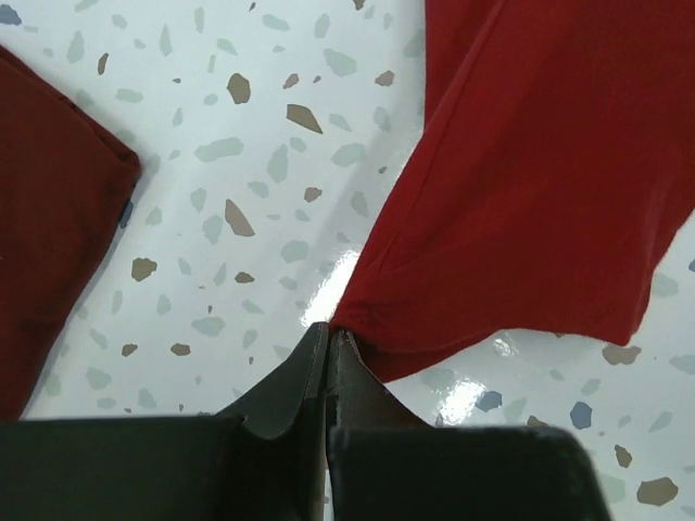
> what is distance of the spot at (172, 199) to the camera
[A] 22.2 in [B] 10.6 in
B
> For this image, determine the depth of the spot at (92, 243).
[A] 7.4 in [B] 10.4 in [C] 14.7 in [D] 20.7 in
B
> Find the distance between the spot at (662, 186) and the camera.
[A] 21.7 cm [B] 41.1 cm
A
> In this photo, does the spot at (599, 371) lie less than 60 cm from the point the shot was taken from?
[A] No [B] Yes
B
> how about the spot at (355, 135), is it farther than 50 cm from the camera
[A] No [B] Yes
A
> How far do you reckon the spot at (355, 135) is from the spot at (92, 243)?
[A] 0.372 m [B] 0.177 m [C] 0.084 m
B
